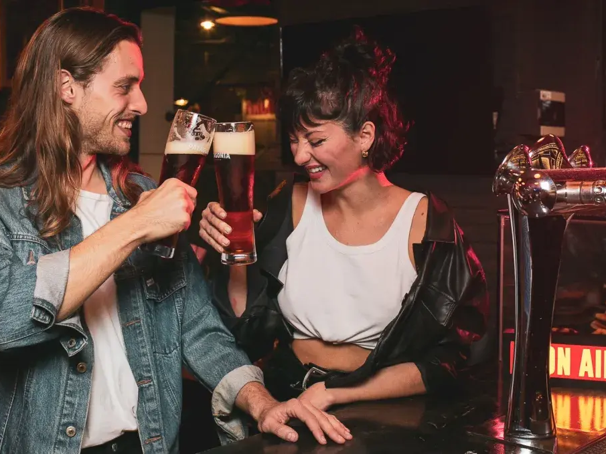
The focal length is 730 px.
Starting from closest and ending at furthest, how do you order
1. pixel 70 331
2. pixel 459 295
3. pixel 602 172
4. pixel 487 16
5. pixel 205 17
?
pixel 602 172, pixel 70 331, pixel 459 295, pixel 487 16, pixel 205 17

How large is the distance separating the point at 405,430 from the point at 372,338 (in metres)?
0.60

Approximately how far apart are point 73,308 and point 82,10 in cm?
81

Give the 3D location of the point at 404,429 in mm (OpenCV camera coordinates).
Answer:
(203, 404, 1458)

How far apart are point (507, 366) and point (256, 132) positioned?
2.75m

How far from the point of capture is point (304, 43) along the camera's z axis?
155 inches

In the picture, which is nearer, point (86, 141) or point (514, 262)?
point (514, 262)

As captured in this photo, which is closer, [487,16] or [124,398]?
[124,398]

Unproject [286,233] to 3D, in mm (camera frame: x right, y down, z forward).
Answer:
(-48, 20, 2189)

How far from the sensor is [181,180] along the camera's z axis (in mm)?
1646

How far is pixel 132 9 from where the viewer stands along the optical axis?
4.37 meters

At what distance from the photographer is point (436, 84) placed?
11.4 feet

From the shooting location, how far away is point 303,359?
213 cm

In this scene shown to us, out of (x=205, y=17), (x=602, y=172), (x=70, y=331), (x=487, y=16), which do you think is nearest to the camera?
(x=602, y=172)

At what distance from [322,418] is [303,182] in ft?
3.32

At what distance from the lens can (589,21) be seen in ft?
9.99

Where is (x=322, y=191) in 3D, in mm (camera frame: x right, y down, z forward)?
(55, -101, 2077)

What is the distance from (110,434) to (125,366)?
0.16m

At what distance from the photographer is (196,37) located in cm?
443

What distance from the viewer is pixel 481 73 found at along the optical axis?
3391 millimetres

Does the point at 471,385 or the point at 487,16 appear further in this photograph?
the point at 487,16

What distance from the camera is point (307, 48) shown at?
3.92m

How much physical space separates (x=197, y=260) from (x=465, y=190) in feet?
6.21
